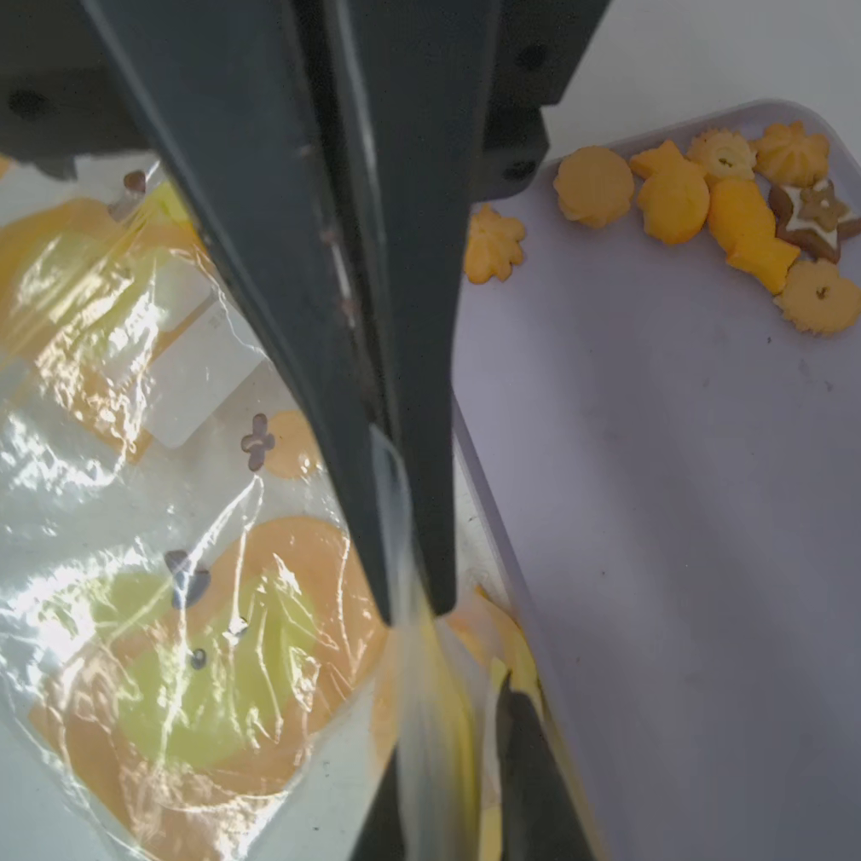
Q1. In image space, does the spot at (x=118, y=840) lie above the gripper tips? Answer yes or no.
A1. no

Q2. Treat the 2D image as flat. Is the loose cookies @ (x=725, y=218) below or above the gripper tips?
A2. above

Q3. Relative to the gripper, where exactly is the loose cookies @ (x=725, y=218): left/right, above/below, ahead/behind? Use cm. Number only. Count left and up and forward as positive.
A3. (-17.2, 3.0, 26.1)

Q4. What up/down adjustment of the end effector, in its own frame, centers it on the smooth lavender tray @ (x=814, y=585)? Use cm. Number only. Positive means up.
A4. -9.9

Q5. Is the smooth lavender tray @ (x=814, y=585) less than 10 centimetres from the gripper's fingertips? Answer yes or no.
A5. no

